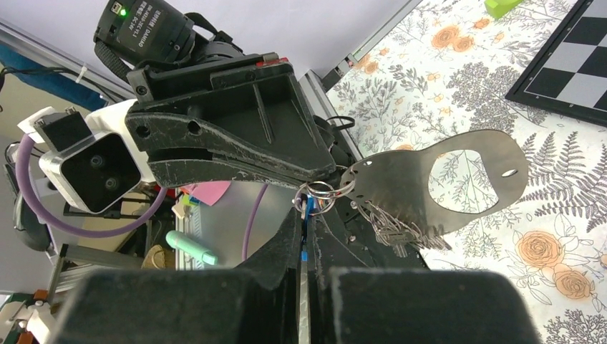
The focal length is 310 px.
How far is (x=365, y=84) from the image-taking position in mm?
602

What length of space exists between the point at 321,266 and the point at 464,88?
1.540ft

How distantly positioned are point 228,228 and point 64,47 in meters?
0.475

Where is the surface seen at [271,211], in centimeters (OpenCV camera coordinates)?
(-7.3, 7.4, 64.7)

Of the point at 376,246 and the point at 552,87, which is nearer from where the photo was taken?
the point at 552,87

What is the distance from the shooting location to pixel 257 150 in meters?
0.154

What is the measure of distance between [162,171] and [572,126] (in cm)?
42.5

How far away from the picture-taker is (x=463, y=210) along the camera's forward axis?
0.393m

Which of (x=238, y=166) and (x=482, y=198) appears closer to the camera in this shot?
(x=238, y=166)

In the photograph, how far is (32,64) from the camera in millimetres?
580

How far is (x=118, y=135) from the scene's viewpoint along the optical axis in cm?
20.0

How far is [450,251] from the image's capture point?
38.6cm

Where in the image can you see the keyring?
(322,192)

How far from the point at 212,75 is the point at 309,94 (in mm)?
547

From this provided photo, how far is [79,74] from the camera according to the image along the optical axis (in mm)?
589

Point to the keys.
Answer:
(401,228)

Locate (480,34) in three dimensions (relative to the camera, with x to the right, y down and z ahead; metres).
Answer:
(0.268, -0.216, 0.471)

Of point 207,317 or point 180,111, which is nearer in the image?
point 207,317

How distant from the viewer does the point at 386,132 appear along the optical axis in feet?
1.721
